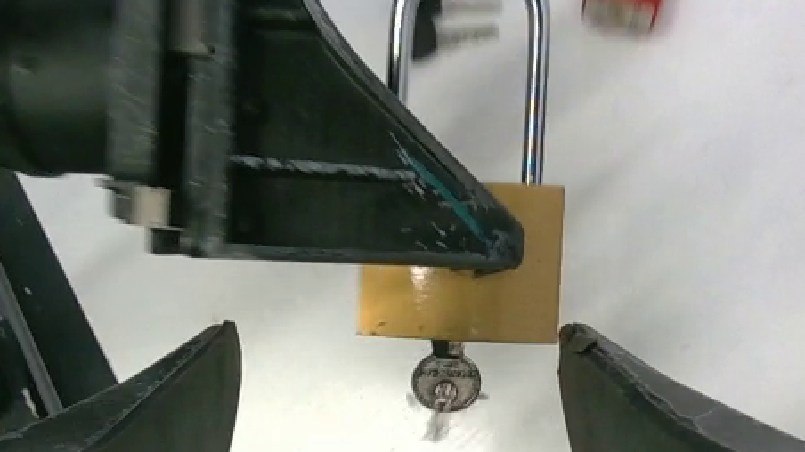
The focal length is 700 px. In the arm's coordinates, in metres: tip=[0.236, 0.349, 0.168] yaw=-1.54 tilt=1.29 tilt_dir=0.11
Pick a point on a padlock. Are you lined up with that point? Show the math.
Padlock: pixel (449, 305)
Going straight down, the gripper lands at: (449, 386)
Error right in the image ~ 0.004 m
Error up in the image ~ 0.019 m
Image right, in the arm's axes = (cos(yaw), sin(yaw)) = (cos(-1.54), sin(-1.54)) = (0.031, -1.000)
Image up, in the arm's axes = (-sin(yaw), cos(yaw)) = (1.000, 0.031)
Move = error right * image right + error up * image up = 0.004 * (0.031, -1.000) + 0.019 * (1.000, 0.031) = (0.019, -0.003) m
Goal = tip + move = (0.236, 0.349) + (0.019, -0.003) = (0.255, 0.346) m
Distance to move = sqrt(0.019**2 + (-0.003)**2) = 0.019 m
Lined up (within 0.02 m)? 0.019 < 0.02, so yes
